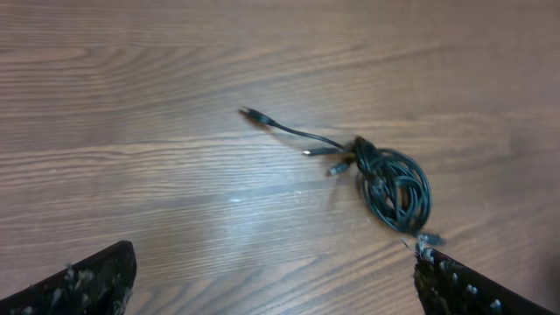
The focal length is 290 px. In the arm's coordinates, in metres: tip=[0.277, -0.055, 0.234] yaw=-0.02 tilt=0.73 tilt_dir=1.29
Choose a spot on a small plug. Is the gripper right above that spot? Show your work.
Small plug: at (254, 114)
Going straight down, the gripper lands at: (231, 238)
Gap right in the picture ≈ 0.019 m
Gap up in the picture ≈ 0.147 m
Picture right, in the arm's axes = (cos(yaw), sin(yaw)) = (cos(-0.02), sin(-0.02)) = (1.000, -0.020)
Picture up, in the arm's axes = (-sin(yaw), cos(yaw)) = (0.020, 1.000)
Move = gap right * picture right + gap up * picture up = 0.019 * (1.000, -0.020) + 0.147 * (0.020, 1.000) = (0.022, 0.147) m
Goal = tip + move = (0.277, -0.055) + (0.022, 0.147) = (0.299, 0.092) m
Distance to move = sqrt(0.022^2 + 0.147^2) = 0.149 m
Lined up (within 0.02 m)? 0.149 >= 0.02, so no
